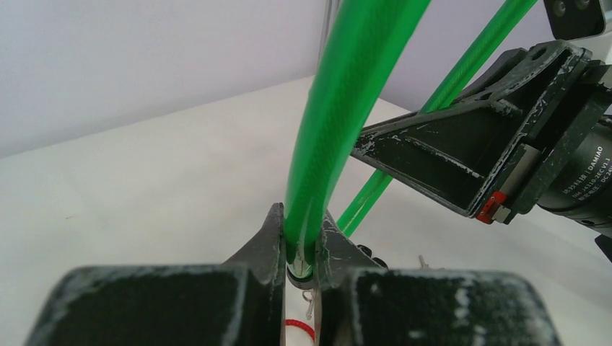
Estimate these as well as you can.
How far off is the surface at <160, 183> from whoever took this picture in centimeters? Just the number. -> 43
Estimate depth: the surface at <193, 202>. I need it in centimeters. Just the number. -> 40
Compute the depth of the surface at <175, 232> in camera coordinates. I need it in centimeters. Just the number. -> 36
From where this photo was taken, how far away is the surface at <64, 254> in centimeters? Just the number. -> 32
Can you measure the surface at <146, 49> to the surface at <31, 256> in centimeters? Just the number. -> 36
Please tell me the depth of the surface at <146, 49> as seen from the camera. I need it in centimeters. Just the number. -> 52
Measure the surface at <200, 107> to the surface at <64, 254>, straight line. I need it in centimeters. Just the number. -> 37
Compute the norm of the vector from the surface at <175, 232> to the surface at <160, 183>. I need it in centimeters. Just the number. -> 10
